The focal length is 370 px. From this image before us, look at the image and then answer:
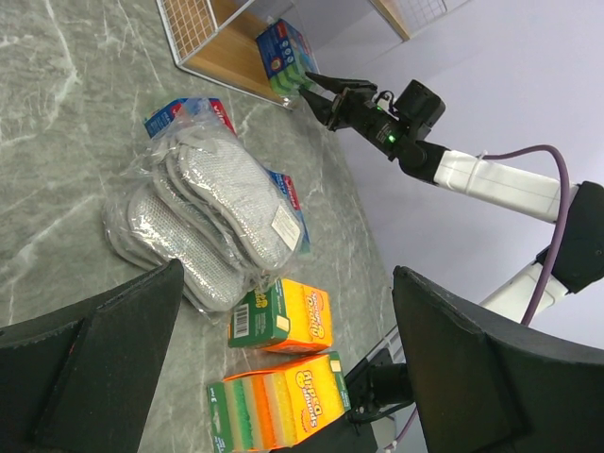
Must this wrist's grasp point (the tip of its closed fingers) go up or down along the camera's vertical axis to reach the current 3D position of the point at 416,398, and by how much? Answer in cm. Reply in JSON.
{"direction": "down", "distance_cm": 3.7}

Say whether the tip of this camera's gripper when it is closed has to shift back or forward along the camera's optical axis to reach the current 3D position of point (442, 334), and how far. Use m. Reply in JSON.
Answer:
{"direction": "back", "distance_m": 0.052}

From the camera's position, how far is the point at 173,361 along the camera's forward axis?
35.6 centimetres

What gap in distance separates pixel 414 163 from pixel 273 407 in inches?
15.67

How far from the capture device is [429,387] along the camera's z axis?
0.349 feet

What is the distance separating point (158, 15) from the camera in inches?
19.91

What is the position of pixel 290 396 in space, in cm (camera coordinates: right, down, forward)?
(-1.1, 17.0, 37.2)

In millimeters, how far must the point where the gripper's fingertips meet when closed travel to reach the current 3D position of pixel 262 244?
195

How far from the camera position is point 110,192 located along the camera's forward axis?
0.362 metres

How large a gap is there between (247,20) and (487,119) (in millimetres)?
522

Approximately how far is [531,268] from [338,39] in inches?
28.19

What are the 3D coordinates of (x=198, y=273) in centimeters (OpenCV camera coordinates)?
(-9.6, 4.2, 34.8)

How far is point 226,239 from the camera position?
13.23 inches

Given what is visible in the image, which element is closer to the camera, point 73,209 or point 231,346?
point 73,209

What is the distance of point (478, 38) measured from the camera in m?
0.760

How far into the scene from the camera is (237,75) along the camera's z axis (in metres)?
0.600

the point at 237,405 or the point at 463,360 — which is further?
the point at 237,405

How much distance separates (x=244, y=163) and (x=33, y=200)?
181 millimetres

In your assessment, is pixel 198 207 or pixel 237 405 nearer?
pixel 198 207

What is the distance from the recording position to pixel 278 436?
35.7cm

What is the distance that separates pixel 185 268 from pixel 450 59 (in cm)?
74.1

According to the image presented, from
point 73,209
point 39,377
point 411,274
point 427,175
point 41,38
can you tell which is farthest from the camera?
point 427,175

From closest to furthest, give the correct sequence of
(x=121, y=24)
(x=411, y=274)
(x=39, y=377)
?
(x=39, y=377) < (x=411, y=274) < (x=121, y=24)

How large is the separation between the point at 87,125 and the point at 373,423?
590 millimetres

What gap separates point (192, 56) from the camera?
0.489m

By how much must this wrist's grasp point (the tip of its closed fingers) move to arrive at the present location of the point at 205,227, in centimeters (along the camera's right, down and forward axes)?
(-8.3, -1.9, 19.4)

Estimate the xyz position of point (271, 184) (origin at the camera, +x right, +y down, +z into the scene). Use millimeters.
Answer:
(-30, -46, 382)
